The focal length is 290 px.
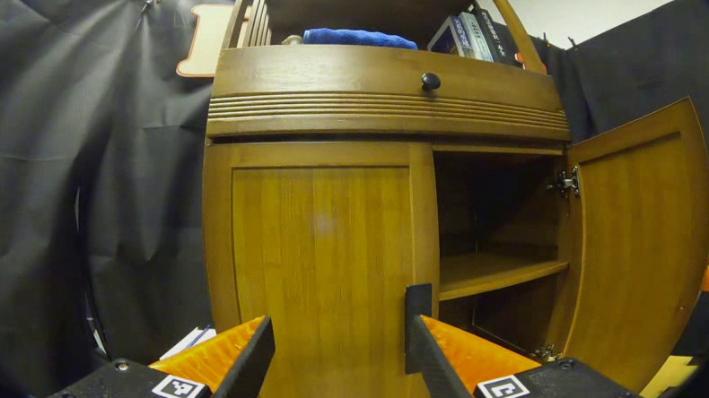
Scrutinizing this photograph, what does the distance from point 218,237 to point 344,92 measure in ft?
0.771

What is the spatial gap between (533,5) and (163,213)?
6.732ft

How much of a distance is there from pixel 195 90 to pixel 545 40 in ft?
4.643

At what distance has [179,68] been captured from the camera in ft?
2.002

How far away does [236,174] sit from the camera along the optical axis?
28.8cm

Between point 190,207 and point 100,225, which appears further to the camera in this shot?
point 190,207

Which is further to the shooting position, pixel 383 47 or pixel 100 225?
pixel 100 225

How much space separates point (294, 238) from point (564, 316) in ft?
1.563

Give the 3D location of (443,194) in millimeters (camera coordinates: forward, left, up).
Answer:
(694, -224, 13)

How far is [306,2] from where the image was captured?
0.582 m

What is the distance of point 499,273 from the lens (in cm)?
40.1

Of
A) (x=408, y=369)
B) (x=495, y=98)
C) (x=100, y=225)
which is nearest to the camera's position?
(x=408, y=369)

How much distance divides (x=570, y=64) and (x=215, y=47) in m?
1.443

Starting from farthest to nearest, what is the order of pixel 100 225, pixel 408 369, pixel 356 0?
pixel 356 0 > pixel 100 225 > pixel 408 369

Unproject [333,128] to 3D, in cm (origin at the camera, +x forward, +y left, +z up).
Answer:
(30.7, 2.3, 8.8)

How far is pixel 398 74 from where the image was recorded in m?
0.334

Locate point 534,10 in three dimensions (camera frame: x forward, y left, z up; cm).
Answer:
(104.3, -105.2, 120.5)

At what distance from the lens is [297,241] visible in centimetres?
29.6

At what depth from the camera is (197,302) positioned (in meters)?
0.603

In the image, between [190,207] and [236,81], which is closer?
[236,81]

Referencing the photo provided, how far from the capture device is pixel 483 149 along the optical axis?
0.353 meters

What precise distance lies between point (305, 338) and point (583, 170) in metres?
0.475

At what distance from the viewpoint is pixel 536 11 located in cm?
103.4
